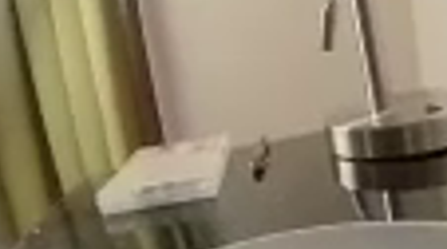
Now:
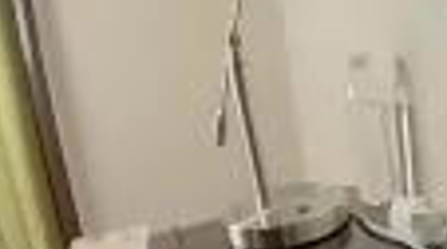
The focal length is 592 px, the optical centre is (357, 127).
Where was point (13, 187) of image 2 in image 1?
[97, 113]
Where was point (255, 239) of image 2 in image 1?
[365, 143]
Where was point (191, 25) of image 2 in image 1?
out of view
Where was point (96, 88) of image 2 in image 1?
[191, 12]
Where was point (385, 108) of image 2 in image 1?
out of view
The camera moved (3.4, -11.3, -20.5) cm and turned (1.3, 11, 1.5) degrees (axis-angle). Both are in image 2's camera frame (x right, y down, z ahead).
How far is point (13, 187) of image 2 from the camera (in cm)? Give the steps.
In image 1: (97, 113)
Lens distortion: too large to triangulate
Depth ≈ 134.7 cm
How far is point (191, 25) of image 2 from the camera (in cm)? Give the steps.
In image 1: out of view, so can't triangulate
Depth ≈ 137.8 cm
